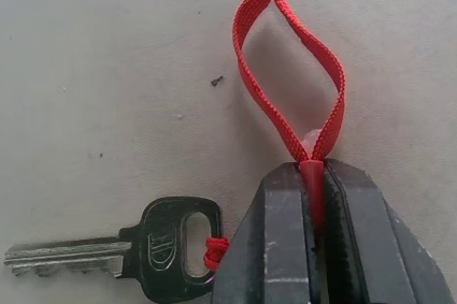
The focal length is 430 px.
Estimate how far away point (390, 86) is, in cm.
11.0
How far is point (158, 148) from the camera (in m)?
0.116
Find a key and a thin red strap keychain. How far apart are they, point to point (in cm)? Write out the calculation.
Key: at (146, 252), depth ≈ 10.5 cm
Thin red strap keychain: at (311, 163), depth ≈ 9.1 cm
Gap in the image plane ≈ 4.5 cm
Depth gap = 10.5 − 9.1 = 1.4 cm
Total distance = √(gap in the image plane² + depth gap²) = √(4.5² + 1.4²) = 4.7 cm
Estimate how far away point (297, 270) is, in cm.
6.2
